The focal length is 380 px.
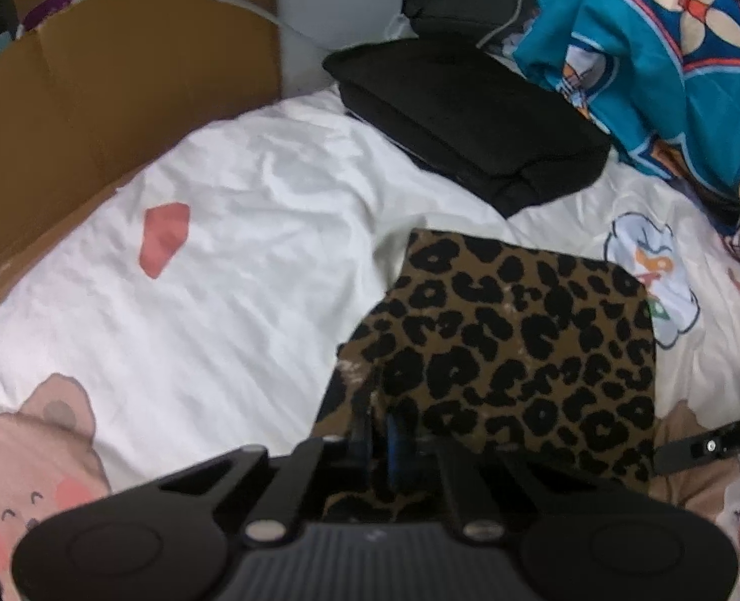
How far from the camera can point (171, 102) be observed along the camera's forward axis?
31.5cm

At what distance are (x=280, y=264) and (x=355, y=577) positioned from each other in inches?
9.56

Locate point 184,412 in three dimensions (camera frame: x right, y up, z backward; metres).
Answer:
(-0.116, -0.068, -0.205)

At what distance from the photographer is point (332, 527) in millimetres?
57

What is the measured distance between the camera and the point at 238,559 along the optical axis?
1.87 inches

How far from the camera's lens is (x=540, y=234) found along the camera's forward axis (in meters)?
0.299

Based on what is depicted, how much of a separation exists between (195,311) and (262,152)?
17.1 centimetres

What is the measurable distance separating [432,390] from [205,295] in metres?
0.172

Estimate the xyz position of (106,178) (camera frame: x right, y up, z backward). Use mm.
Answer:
(-293, 142, -324)

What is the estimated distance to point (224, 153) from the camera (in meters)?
0.324

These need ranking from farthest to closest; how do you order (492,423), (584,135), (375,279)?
(584,135) > (375,279) > (492,423)

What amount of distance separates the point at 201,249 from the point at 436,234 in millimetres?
181

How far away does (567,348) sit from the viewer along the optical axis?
7.93 inches

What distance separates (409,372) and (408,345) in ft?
0.050

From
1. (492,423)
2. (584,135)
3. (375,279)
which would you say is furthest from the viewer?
(584,135)

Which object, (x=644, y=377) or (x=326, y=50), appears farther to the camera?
(x=326, y=50)

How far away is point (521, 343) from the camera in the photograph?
0.205 meters

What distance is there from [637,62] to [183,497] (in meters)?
0.505

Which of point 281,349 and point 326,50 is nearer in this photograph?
point 281,349

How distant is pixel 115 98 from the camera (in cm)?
26.7

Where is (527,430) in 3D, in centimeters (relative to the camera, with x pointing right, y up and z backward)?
(8.5, -6.8, -17.8)

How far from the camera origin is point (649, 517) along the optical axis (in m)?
0.047
